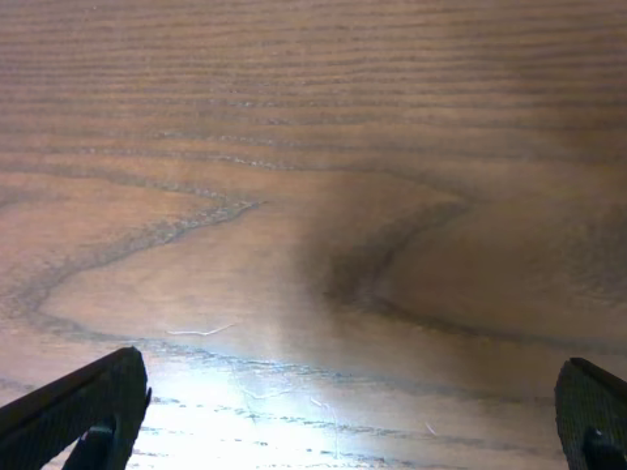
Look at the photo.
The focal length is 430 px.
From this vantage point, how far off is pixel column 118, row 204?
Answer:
Close to 0.188m.
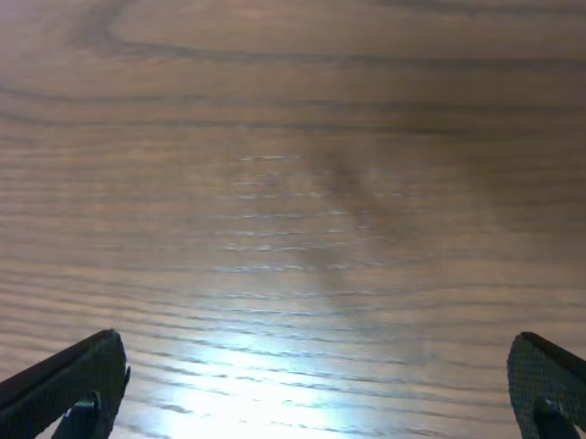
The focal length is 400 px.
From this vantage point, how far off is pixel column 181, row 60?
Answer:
Close to 0.187m.
